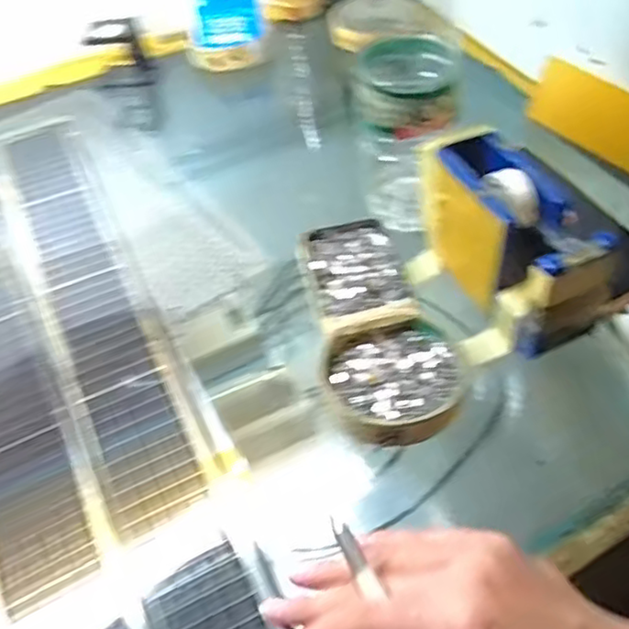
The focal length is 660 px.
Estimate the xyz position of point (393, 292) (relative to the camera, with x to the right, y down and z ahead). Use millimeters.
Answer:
(52, -14, 420)

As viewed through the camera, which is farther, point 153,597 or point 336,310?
point 336,310

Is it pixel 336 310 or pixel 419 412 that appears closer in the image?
pixel 419 412

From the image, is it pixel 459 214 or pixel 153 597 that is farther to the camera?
pixel 459 214

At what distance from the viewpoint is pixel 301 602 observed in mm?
290

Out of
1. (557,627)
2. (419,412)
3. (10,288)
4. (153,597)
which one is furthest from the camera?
(10,288)

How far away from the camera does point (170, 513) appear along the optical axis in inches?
13.50

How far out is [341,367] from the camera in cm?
38.2

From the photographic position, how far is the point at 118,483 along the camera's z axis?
359 millimetres

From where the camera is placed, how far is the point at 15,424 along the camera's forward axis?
0.392 meters

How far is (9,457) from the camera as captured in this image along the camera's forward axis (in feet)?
1.238

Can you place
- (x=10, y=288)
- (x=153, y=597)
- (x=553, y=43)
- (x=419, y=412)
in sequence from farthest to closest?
(x=553, y=43) → (x=10, y=288) → (x=419, y=412) → (x=153, y=597)

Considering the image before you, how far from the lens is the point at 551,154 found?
1.946 feet

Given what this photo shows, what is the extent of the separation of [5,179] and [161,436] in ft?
0.993

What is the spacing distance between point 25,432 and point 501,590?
27.4cm

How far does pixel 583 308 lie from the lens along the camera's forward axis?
1.156 feet

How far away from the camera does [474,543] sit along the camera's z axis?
0.942 feet

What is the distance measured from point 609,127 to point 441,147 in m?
0.202

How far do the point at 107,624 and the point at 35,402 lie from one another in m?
0.145

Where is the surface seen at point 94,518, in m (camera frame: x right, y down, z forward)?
(-0.110, 0.104, 0.346)

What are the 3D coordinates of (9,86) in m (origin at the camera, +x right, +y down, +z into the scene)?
(-0.284, -0.214, 0.660)

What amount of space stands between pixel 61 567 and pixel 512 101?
1.921 ft
